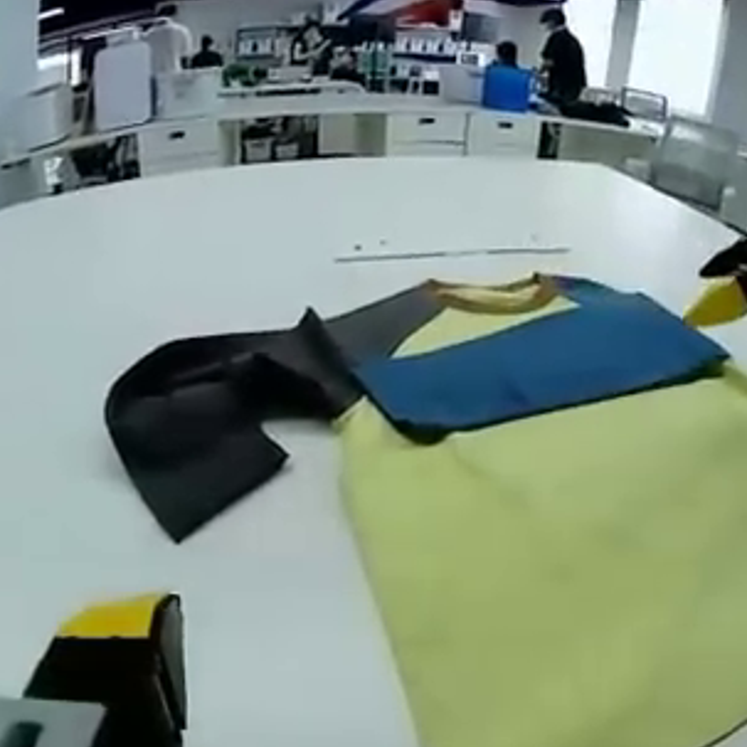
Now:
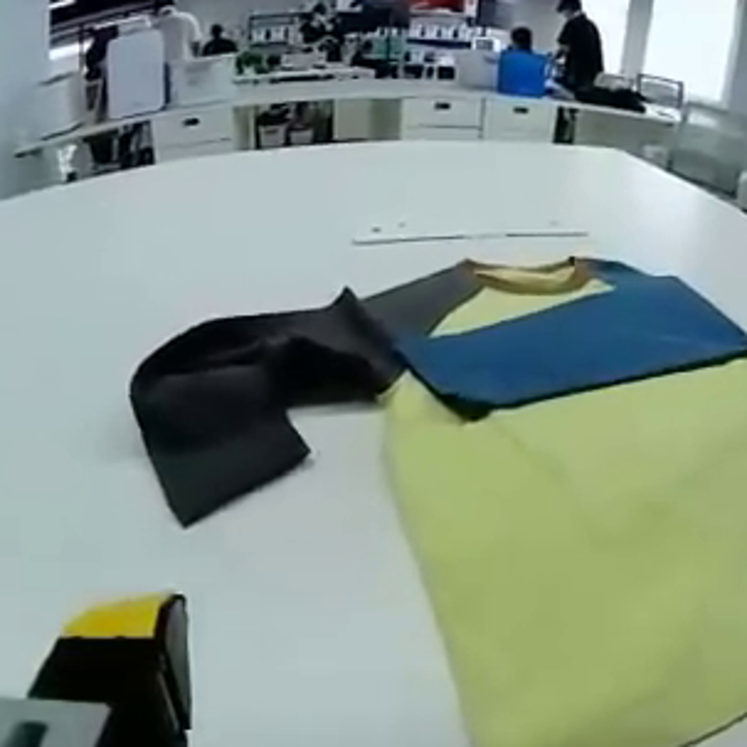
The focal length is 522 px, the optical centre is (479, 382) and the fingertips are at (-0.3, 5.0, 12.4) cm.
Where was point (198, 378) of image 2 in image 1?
[166, 399]
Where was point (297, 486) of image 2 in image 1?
[278, 493]
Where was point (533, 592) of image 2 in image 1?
[493, 620]
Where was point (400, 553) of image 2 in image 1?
[357, 582]
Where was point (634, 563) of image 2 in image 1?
[598, 588]
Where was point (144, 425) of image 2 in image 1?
[119, 445]
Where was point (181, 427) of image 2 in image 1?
[152, 450]
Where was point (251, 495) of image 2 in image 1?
[234, 507]
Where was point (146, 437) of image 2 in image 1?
[123, 456]
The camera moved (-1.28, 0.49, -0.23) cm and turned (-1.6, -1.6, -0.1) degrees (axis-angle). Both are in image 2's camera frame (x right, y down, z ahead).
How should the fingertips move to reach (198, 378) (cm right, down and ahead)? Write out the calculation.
Same point in image 1: (166, 399)
Lens distortion: too large to triangulate
Depth by eye ≈ 30.5 cm
Right of the camera ≈ -18.3 cm
Down from the camera ≈ -0.3 cm
Offset = (right, down, depth) − fingertips = (-18.3, -0.3, 30.5) − (-0.3, 5.0, 12.4) = (-18.0, -5.3, 18.1) cm
Between the fingers? no
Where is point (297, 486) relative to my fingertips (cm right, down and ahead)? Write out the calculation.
Same point in image 1: (278, 493)
Lens distortion: too large to triangulate
Depth by eye ≈ 27.8 cm
Right of the camera ≈ -10.3 cm
Down from the camera ≈ 5.9 cm
Offset = (right, down, depth) − fingertips = (-10.3, 5.9, 27.8) − (-0.3, 5.0, 12.4) = (-10.0, 0.9, 15.4) cm
Between the fingers? no
